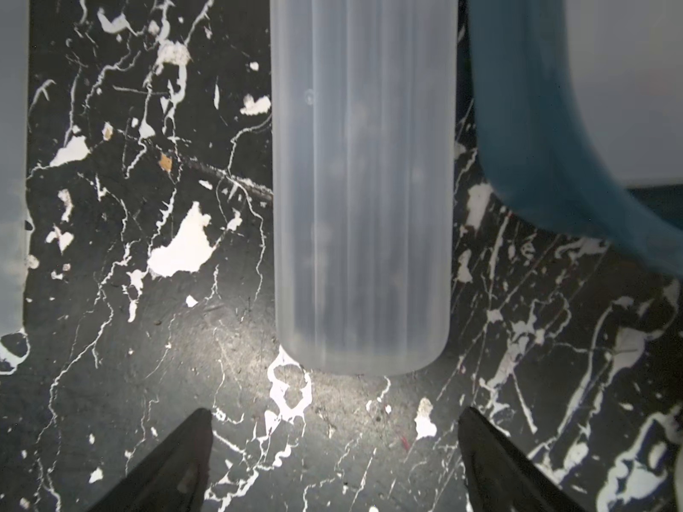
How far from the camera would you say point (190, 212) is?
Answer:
~14.0 centimeters.
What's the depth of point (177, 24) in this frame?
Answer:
~13.6 centimeters.
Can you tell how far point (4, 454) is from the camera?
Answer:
~15.3 centimeters.
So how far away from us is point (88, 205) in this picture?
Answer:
~14.2 centimeters.
